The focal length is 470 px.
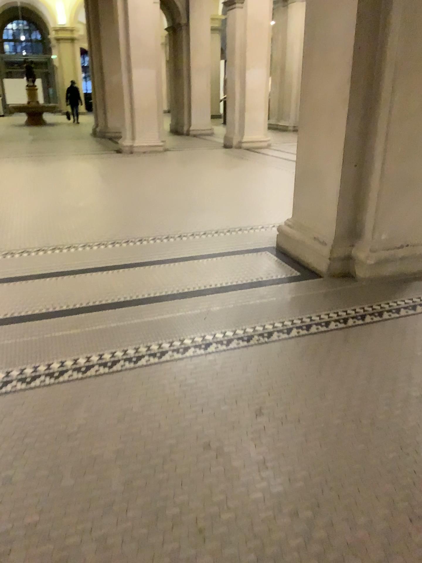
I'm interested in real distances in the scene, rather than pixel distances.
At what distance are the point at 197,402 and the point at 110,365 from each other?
1.81 feet

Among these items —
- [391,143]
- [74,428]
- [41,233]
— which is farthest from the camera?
[41,233]

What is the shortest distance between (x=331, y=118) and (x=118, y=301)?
1936mm

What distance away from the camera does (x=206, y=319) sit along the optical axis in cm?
282

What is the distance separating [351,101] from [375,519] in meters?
2.55

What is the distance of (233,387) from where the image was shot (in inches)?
84.6

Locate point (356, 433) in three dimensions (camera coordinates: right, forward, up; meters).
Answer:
(0.58, 1.85, -0.63)

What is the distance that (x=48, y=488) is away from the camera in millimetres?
1588

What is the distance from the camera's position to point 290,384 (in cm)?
217

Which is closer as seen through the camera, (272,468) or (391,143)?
(272,468)

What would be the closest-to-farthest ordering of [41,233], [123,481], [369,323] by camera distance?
[123,481] < [369,323] < [41,233]

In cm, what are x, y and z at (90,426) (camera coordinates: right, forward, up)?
(-48, 189, -61)

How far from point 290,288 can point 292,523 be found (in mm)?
1975

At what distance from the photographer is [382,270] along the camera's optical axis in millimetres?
3320

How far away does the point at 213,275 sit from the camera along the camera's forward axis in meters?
3.51

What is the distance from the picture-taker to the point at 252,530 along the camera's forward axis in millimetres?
1432

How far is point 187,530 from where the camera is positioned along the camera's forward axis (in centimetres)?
143

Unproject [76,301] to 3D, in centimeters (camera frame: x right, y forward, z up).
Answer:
(-87, 304, -17)

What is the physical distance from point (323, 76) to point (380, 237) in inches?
46.9

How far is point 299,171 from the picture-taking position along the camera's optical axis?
12.0ft

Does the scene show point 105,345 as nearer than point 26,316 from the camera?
Yes

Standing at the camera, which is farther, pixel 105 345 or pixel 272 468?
pixel 105 345

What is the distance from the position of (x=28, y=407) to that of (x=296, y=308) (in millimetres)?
1677
